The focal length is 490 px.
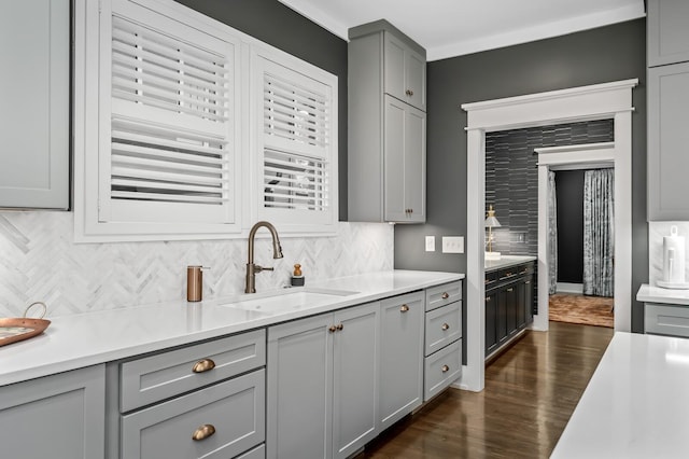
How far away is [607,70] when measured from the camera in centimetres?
340

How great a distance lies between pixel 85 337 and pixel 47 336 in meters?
0.13

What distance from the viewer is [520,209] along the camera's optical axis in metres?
6.71

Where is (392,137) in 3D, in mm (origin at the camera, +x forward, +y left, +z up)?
(3627, -356, 684)

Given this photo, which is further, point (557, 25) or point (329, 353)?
point (557, 25)

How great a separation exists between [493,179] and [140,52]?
18.7ft

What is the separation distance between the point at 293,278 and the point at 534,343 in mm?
3718

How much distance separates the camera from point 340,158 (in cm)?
361

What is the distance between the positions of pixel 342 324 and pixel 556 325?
5042 mm

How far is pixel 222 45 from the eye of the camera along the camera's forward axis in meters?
2.61

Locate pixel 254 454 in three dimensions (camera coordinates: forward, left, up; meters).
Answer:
(1.97, 0.36, -0.90)

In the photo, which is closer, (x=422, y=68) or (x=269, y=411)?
(x=269, y=411)

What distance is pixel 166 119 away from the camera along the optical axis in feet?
7.59

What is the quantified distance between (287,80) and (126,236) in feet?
4.79

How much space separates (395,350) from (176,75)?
198 centimetres

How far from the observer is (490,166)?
7.00 m

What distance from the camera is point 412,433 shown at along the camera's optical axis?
3102mm

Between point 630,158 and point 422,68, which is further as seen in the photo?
point 422,68

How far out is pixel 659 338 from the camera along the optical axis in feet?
5.64

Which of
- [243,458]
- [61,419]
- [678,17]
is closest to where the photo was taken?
[61,419]

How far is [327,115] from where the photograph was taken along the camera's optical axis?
136 inches

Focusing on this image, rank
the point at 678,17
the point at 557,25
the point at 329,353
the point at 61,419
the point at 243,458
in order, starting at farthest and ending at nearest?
the point at 557,25 → the point at 678,17 → the point at 329,353 → the point at 243,458 → the point at 61,419

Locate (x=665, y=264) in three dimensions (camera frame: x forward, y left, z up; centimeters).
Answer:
(310, -204, -22)
